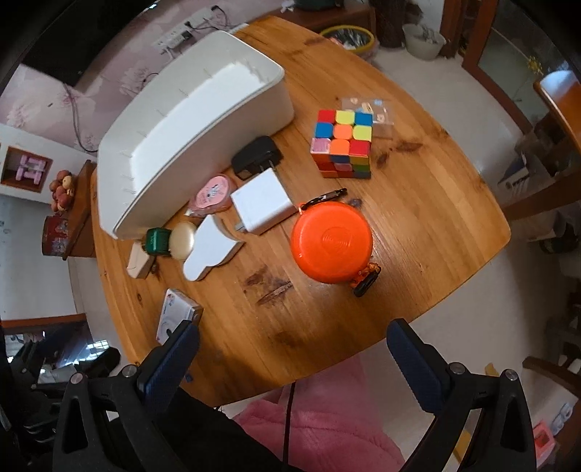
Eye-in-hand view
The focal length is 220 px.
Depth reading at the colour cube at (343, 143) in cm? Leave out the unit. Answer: 18.0
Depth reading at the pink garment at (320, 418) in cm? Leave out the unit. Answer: 27.4
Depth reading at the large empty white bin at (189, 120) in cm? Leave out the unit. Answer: 30.0
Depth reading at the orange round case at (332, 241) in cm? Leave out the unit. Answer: 19.2
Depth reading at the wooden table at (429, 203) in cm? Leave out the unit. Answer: 20.6
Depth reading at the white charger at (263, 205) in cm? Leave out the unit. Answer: 22.2
